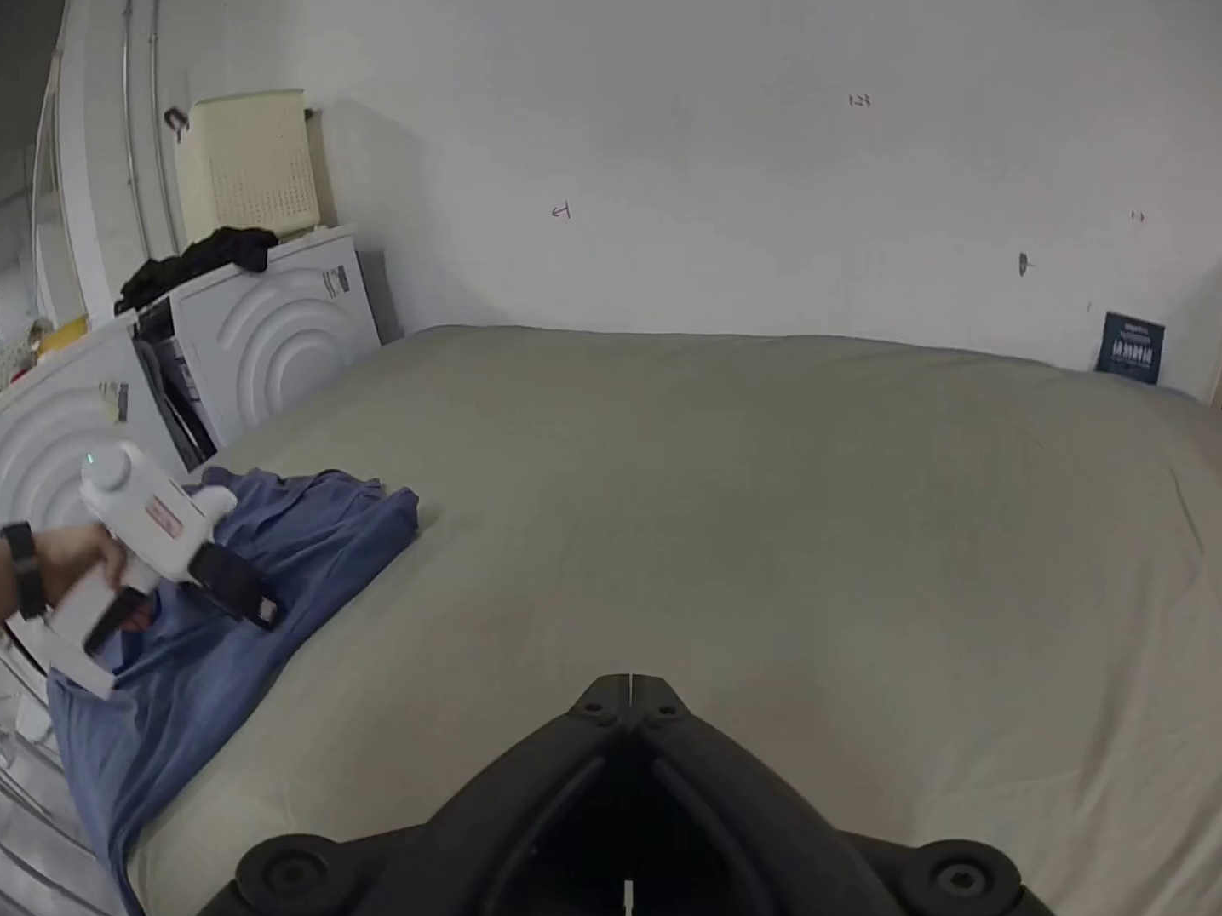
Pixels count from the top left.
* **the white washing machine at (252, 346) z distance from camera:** 0.86 m
